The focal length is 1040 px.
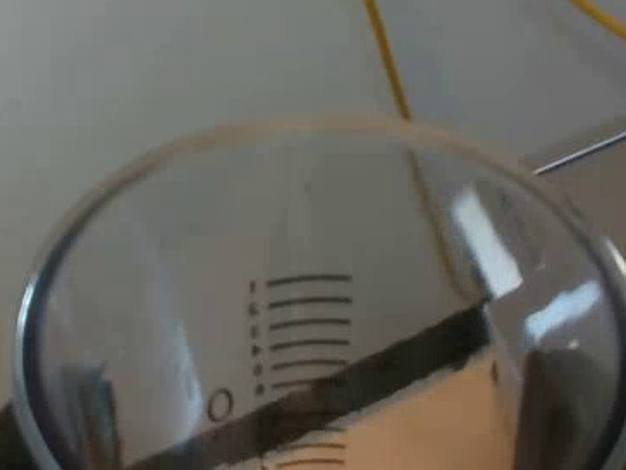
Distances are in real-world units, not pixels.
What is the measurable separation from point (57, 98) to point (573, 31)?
53.9 centimetres

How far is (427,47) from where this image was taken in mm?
1081

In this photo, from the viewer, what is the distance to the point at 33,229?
109.9 centimetres

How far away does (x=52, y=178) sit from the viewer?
3.490ft

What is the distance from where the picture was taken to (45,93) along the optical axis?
1.00 metres

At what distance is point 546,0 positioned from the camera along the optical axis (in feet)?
3.52

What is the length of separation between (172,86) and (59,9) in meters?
0.14

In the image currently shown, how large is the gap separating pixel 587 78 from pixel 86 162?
550 mm

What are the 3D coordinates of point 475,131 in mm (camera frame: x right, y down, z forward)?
(183, -116, 1177)

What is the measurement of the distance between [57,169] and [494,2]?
0.48 metres

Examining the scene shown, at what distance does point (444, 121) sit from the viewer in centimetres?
115.3

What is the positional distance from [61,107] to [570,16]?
0.53 meters

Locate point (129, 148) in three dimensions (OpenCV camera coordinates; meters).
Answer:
(-0.189, -0.089, 1.067)

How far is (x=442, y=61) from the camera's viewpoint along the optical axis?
1.10 m

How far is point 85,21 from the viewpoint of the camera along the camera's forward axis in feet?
3.17

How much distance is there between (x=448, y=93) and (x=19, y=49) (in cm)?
45.0

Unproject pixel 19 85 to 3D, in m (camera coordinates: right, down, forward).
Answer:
(-0.281, -0.144, 0.991)

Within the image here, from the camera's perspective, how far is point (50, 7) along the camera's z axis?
3.122 ft
